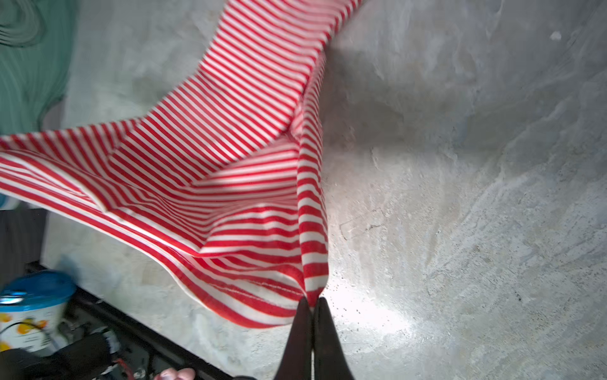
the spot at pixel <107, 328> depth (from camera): 0.37 metres
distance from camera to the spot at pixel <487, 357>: 0.21 metres
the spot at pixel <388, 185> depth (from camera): 0.25 metres
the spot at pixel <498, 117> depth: 0.22 metres
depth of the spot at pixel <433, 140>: 0.23 metres
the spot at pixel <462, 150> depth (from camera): 0.22 metres
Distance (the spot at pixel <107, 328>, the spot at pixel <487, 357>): 0.56 metres
